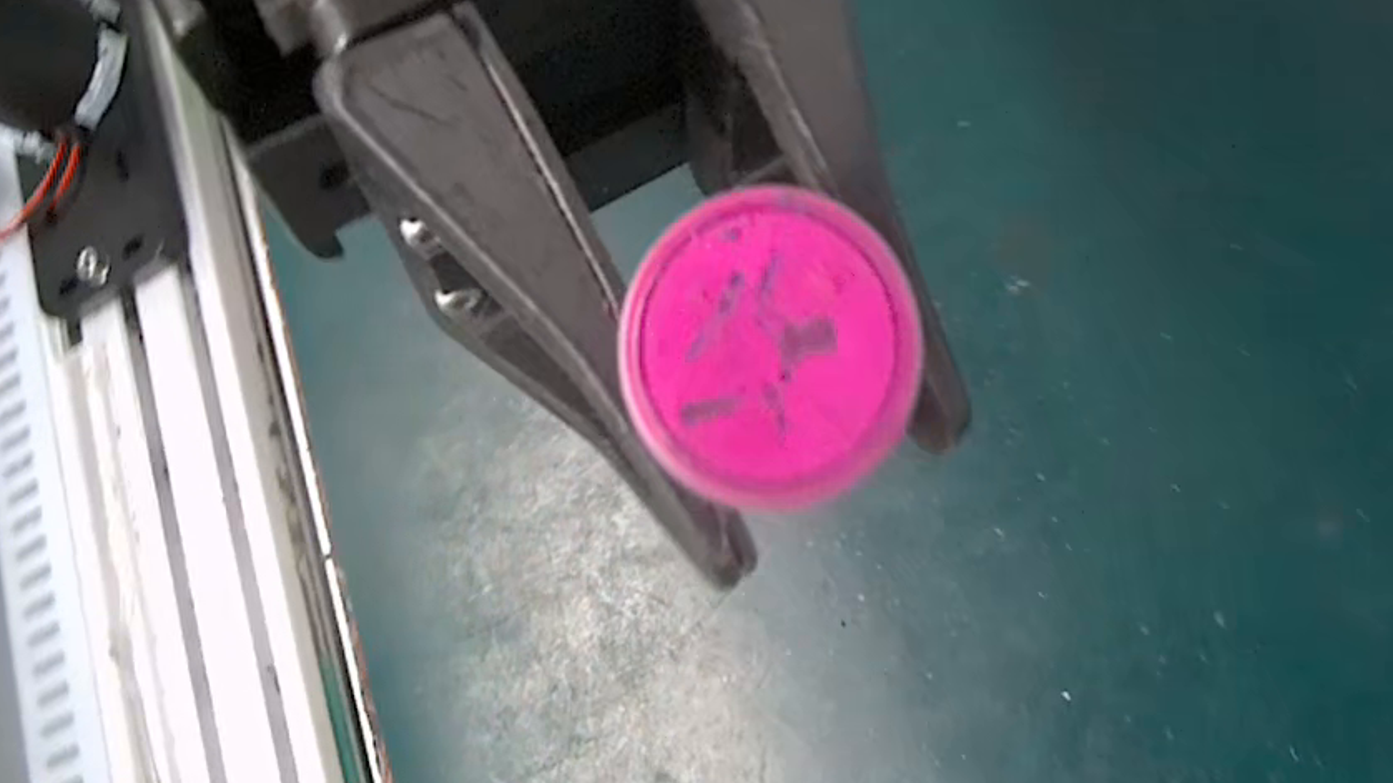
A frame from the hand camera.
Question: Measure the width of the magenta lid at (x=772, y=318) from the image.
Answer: approx. 3.2 cm

